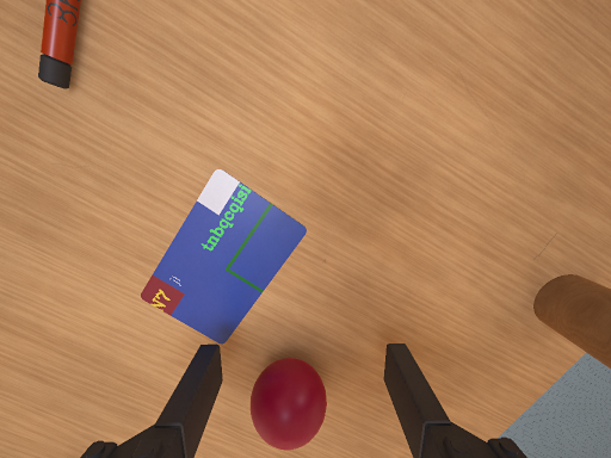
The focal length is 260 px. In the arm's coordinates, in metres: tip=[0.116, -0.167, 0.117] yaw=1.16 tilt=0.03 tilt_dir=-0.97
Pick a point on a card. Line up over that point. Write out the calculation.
Card: pixel (222, 258)
Where the gripper would land: (304, 334)
Offset right in the image ~ -0.042 m
Offset up in the image ~ 0.047 m
Image right, in the arm's axes = (cos(yaw), sin(yaw)) = (cos(1.16), sin(1.16)) = (0.399, 0.917)
Image up, in the arm's axes = (-sin(yaw), cos(yaw)) = (-0.917, 0.399)
Move = offset right * image right + offset up * image up = -0.042 * (0.399, 0.917) + 0.047 * (-0.917, 0.399) = (-0.060, -0.020) m
Goal = tip + move = (0.116, -0.167) + (-0.060, -0.020) = (0.056, -0.187) m
Distance to move = sqrt((-0.060)**2 + (-0.020)**2) = 0.063 m
Lined up before the move (within 0.02 m)? 0.063 >= 0.02, so no
